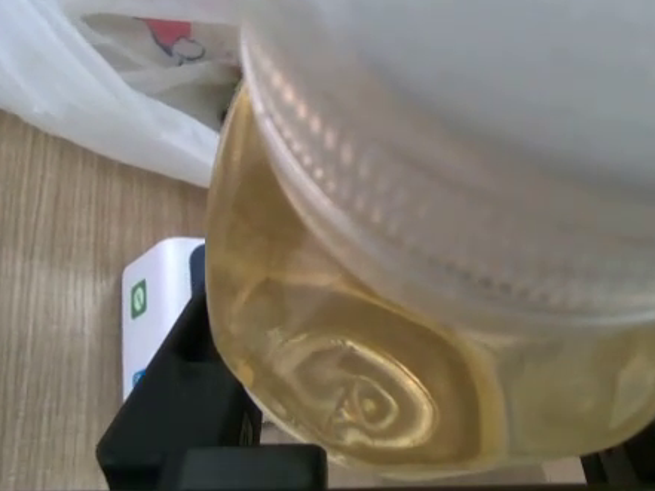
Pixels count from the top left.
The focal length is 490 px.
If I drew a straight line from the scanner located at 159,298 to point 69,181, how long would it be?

About 9.4cm

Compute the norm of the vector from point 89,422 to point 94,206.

About 10.8cm

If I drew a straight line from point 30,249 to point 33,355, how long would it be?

About 4.9cm

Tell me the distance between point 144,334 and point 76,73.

About 12.4cm

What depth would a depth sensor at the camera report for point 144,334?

About 21.3cm

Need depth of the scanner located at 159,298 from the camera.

About 21.3cm

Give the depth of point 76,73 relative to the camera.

About 22.9cm

